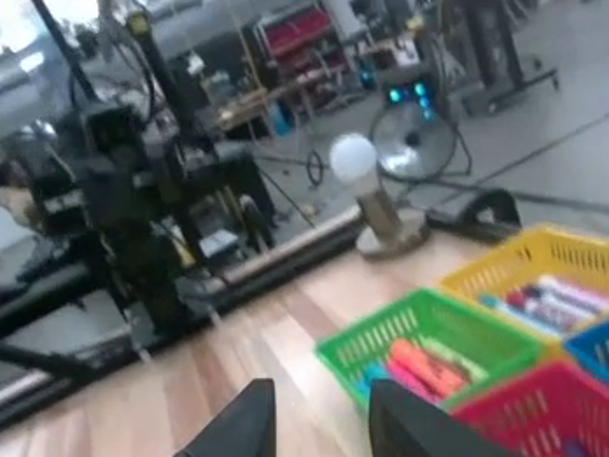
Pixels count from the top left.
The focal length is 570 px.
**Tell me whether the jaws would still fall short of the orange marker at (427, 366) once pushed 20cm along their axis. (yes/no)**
Yes

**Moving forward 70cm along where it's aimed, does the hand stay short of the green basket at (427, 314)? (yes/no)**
No

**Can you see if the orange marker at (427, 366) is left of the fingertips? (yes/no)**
No

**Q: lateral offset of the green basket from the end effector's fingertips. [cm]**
Right: 12.4cm

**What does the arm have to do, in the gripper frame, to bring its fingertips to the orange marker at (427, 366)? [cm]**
Right: 10.8cm, down: 14.0cm, forward: 28.6cm

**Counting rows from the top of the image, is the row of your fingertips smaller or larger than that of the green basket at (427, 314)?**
Larger

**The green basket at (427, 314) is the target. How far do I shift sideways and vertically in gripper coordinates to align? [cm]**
Right: 12.4cm, down: 12.4cm

